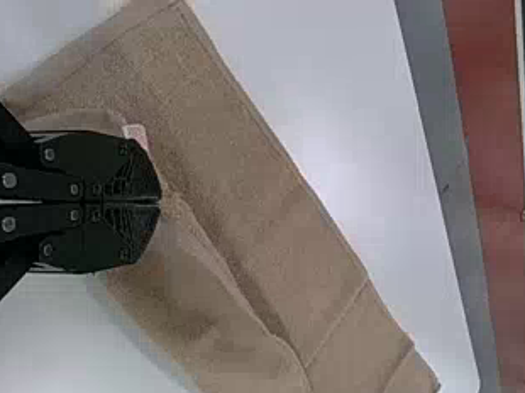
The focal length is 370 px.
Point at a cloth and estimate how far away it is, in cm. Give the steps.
Location: (246, 292)
Edge pixels: (124, 308), (306, 184)
Span in the image = √((306 − 124)² + (308 − 184)²) = 220 px
True span ≈ 21.0 cm
Distance = focal length × true span ÷ span in the image = 370 × 21.0 ÷ 220 = 35.3 cm
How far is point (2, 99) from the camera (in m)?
0.23
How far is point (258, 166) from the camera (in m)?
0.35
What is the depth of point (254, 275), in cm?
37.2
